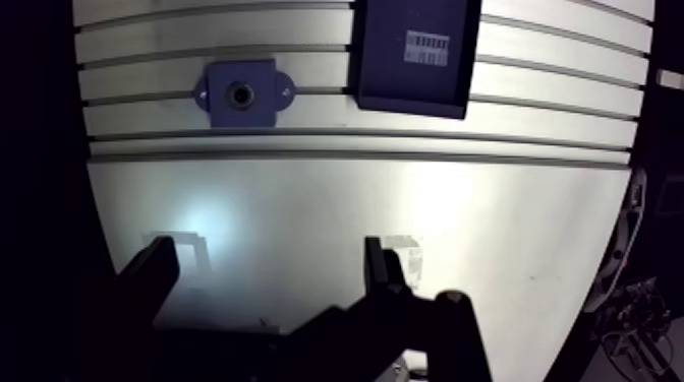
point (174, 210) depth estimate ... 48cm
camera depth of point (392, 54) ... 41cm
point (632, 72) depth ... 42cm
